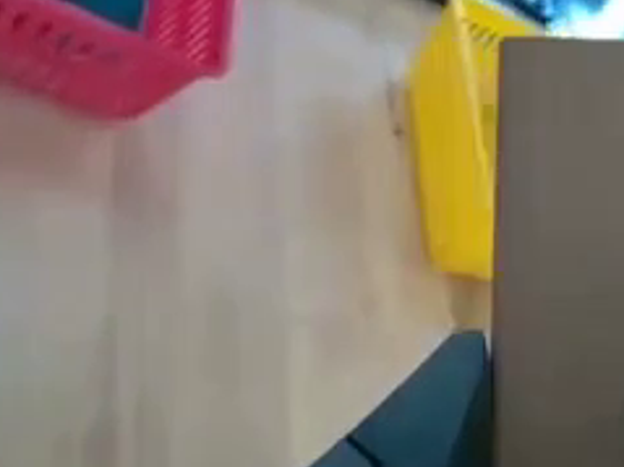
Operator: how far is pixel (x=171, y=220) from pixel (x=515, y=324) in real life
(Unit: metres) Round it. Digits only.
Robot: 0.25
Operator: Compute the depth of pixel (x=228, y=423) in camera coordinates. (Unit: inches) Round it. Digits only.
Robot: 12
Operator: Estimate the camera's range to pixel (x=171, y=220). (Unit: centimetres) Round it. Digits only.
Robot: 34
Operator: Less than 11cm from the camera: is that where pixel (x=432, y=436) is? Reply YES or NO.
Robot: YES
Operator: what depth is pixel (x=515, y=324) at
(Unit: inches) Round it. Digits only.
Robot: 4
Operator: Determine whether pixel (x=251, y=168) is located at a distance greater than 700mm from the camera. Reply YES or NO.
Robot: NO
